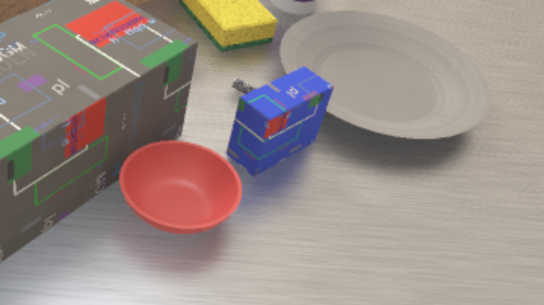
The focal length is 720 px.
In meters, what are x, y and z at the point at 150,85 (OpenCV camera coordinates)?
(-0.088, -0.048, 0.517)

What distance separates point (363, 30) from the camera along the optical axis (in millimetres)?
767

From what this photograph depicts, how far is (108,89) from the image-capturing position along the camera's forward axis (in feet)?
1.576

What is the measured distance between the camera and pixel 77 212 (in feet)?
1.700

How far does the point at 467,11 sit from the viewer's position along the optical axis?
871 mm

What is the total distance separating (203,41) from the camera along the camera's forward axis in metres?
0.717

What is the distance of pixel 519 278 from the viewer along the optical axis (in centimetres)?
57.1

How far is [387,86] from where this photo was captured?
717 mm

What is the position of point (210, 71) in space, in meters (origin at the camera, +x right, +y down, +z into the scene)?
(-0.058, -0.076, 0.682)

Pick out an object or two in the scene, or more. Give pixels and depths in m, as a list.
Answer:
- plate [389,74]: 0.733 m
- box [2,133]: 0.427 m

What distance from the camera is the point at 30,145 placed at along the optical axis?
0.430 meters
